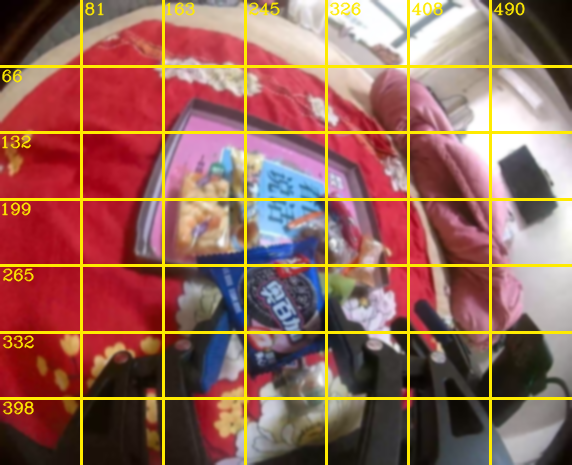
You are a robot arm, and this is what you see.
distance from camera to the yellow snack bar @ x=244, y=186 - 8.3 inches
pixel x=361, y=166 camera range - 16.7 inches
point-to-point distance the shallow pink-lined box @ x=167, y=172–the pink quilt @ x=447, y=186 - 31.2 inches
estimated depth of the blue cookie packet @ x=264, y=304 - 4.1 inches
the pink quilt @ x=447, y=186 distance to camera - 22.9 inches
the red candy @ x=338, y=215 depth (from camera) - 11.7 inches
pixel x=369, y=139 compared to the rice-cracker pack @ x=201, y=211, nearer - the rice-cracker pack @ x=201, y=211
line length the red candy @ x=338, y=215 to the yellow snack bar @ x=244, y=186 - 5.7 inches
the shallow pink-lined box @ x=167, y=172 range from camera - 8.0 inches
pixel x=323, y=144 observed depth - 15.0 inches
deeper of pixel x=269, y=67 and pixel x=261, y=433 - pixel x=269, y=67
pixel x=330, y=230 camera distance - 10.2 inches
